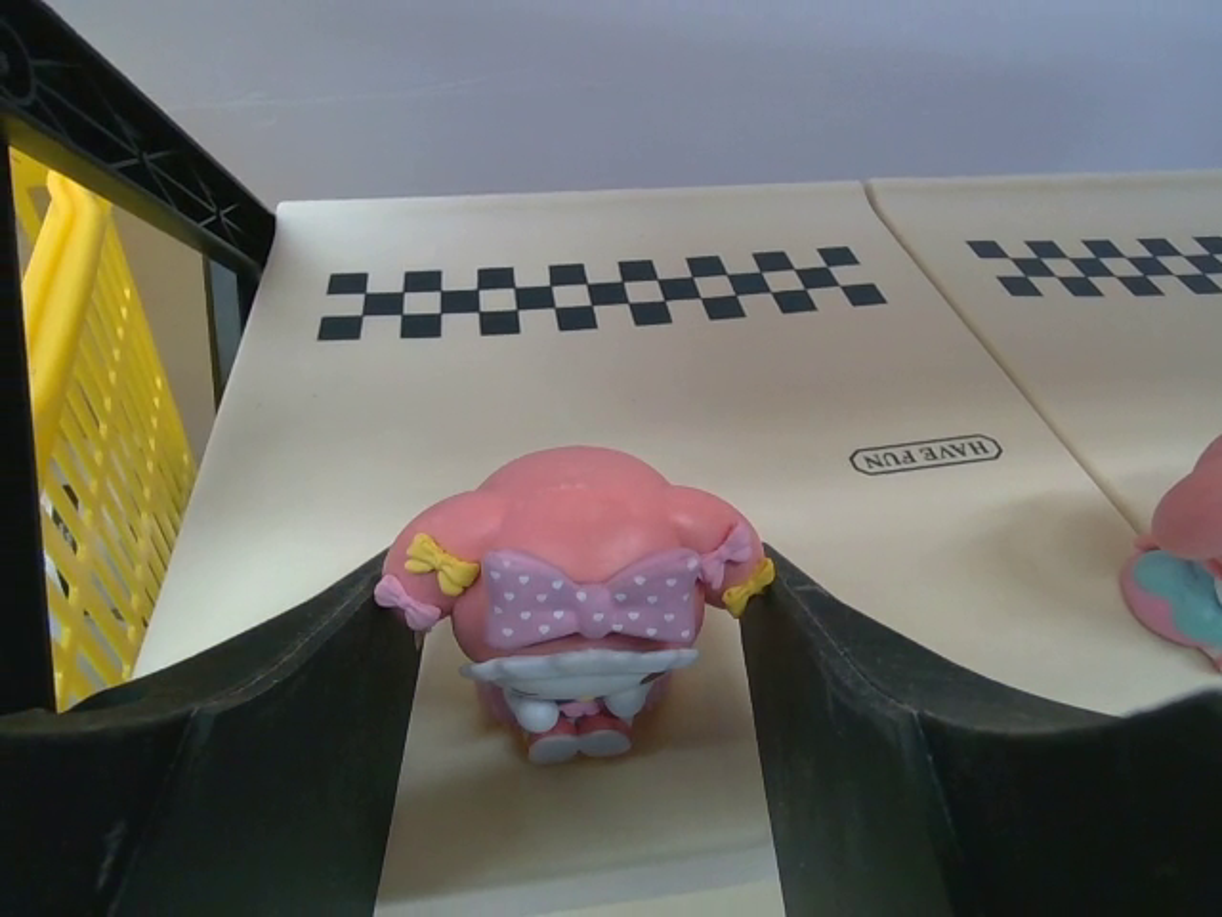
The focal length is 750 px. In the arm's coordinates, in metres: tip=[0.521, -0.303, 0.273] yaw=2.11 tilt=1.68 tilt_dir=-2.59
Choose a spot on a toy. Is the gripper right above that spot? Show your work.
Toy: at (575, 568)
Where the gripper would land: (584, 562)
Error right in the picture ≈ -0.001 m
Error up in the picture ≈ -0.029 m
Picture right, in the arm's axes = (cos(yaw), sin(yaw)) = (cos(2.11), sin(2.11)) = (-0.513, 0.858)
Picture up, in the arm's axes = (-sin(yaw), cos(yaw)) = (-0.858, -0.513)
Move = error right · picture right + error up · picture up = -0.001 · (-0.513, 0.858) + (-0.029) · (-0.858, -0.513) = (0.025, 0.014) m
Goal = tip + move = (0.521, -0.303) + (0.025, 0.014) = (0.546, -0.289) m
Length of the move = √(0.025² + 0.014²) = 0.029 m
Lined up (within 0.02 m)? 0.029 ≥ 0.02, so no
